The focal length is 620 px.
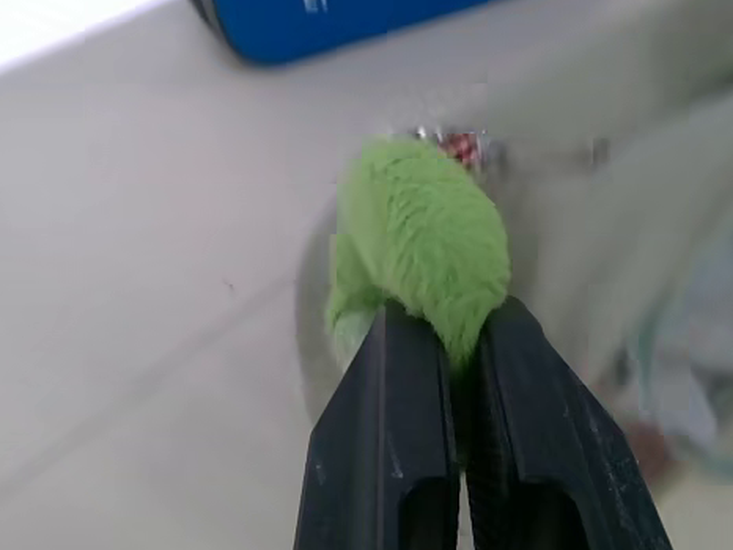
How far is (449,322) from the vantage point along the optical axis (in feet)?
0.25

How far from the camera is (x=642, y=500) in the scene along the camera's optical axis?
0.06 m

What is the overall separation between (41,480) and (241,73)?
328 mm

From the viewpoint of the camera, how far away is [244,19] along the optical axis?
17.63 inches

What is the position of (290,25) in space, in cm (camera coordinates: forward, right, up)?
(46.2, -5.7, 18.7)

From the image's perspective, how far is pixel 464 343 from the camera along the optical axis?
76 millimetres

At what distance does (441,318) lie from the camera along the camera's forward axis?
0.08 metres

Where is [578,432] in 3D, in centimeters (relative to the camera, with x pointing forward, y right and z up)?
(6.5, 2.2, -1.7)

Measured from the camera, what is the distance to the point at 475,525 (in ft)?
0.24

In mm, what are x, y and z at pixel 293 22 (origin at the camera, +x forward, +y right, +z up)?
(462, -54, 189)

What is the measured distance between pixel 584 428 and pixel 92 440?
267 mm

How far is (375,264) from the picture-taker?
0.09 metres

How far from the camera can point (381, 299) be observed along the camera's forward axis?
90 millimetres

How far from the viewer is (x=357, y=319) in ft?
0.32

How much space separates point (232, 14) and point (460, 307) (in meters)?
0.43

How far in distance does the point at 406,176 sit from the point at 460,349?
0.090 feet
